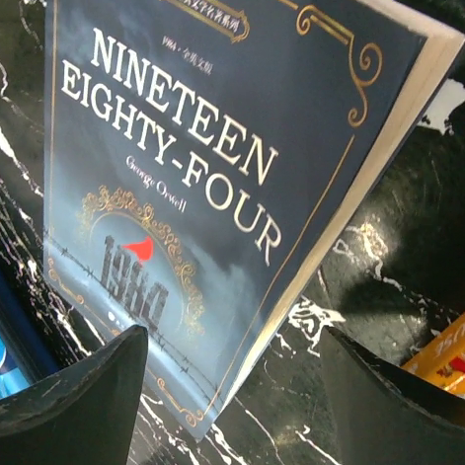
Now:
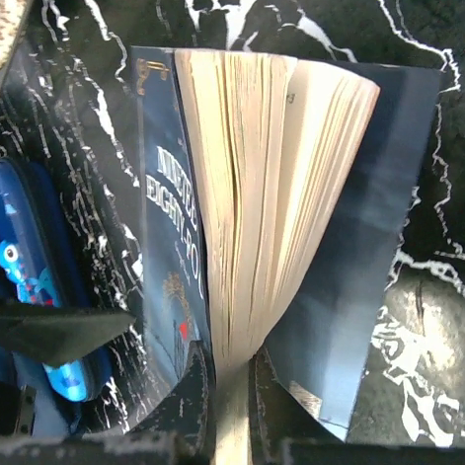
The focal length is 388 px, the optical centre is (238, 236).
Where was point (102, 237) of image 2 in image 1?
[30, 261]
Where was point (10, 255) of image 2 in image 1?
out of view
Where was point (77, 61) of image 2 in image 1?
out of view
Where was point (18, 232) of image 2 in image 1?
out of view
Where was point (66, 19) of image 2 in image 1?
out of view
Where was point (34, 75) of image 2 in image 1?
out of view
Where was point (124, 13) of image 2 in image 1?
out of view
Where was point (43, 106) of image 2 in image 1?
out of view
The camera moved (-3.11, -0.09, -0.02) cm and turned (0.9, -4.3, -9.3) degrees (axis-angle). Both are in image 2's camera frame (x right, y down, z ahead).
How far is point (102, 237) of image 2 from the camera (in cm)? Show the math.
Match in image 1: (30, 261)
Lens distortion: small
With the camera's turn undone = (30, 261) rotated by (-0.9, 4.3, 9.3) degrees = (64, 236)
Disparity in x = 64 − 102 = -38 px
Pixels from centre = 64 − 238 = -174 px
Depth = (focal length × move right − pixels from centre × move ahead) ÷ disparity = (388 × (-3.11) − (-174) × (-0.02)) ÷ (-38) = (-1206.68 − 3.48) ÷ (-38) = -1210.16 ÷ (-38) = 31.8 cm
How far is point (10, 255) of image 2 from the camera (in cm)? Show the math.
Match in image 1: out of view, so can't triangulate
Estimated depth ≈ 31.4 cm
